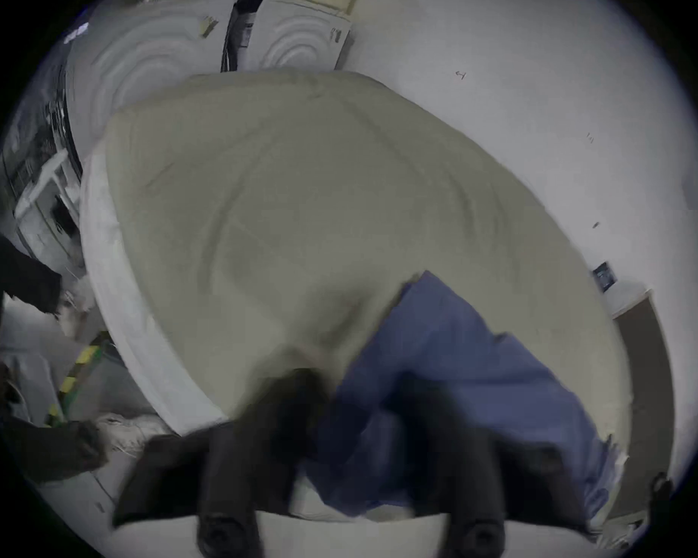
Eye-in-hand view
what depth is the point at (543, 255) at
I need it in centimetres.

about 32.4 cm

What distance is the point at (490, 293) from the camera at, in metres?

about 0.195 m

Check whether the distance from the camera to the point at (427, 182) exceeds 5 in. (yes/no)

yes

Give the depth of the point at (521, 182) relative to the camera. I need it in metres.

about 0.732 m

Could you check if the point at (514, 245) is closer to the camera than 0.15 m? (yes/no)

no

